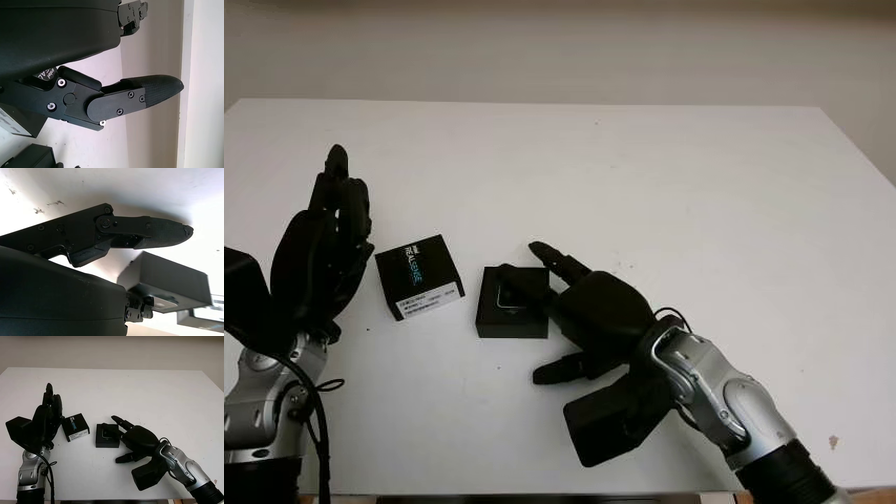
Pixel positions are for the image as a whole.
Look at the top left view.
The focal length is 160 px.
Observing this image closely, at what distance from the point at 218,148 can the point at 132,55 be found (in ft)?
1.579

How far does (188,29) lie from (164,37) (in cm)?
6.9

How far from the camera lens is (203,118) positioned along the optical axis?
59.6 centimetres

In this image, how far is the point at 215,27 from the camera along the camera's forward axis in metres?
0.479

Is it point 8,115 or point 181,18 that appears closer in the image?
point 8,115

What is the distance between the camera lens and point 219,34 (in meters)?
0.483

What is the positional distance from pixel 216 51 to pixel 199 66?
0.066m

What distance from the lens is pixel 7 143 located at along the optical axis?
7.47 inches

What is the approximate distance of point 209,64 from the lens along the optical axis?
52.1 centimetres

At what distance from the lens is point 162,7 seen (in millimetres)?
465

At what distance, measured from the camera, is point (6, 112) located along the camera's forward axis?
148 millimetres

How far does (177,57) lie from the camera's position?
509 millimetres

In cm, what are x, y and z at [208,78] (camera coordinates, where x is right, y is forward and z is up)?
(31.7, 53.8, 1.9)

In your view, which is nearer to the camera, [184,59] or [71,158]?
[71,158]

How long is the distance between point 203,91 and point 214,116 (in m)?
0.105

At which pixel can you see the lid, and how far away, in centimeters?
(12, 121), 16.0 centimeters

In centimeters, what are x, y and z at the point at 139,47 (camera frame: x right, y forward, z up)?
(9.1, 53.3, 12.2)

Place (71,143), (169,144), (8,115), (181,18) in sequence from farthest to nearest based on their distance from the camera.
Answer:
(169,144) > (181,18) > (71,143) > (8,115)
